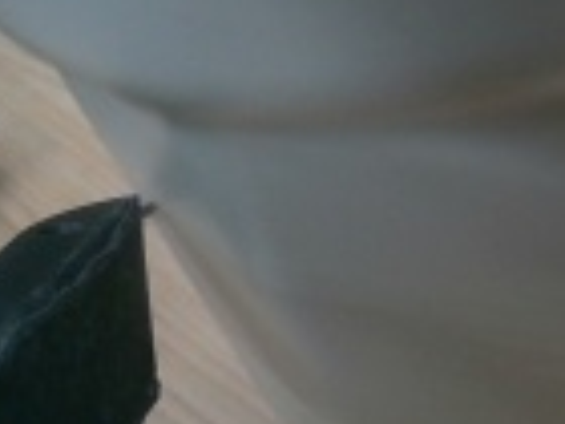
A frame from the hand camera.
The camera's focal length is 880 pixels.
Estimate the distance that separates the cup located at (454,111) and the spot at pixel (413,62). (Unit: cm)
0.7
What's the range from the camera to the spot at pixel (458,417), in cm?
10.5
The spot at pixel (413,62) — depth, in cm?
5.8
